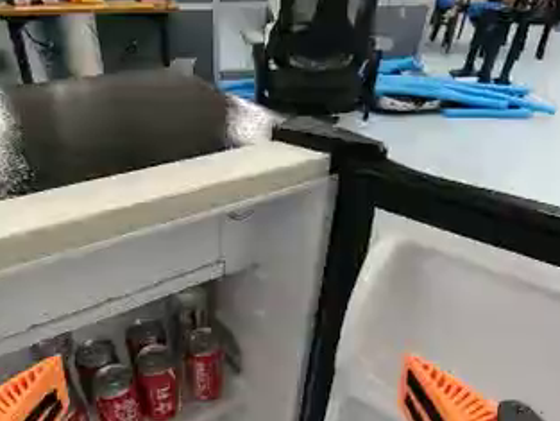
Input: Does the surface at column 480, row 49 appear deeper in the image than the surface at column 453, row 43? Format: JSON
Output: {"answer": false}
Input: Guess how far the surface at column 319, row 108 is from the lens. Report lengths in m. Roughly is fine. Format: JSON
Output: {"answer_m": 2.1}
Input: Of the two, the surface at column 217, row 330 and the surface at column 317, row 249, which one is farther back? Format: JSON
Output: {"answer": "surface at column 217, row 330"}
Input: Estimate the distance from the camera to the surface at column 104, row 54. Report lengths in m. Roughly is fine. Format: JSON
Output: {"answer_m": 3.0}
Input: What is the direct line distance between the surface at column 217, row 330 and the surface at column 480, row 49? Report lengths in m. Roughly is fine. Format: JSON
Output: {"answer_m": 4.3}
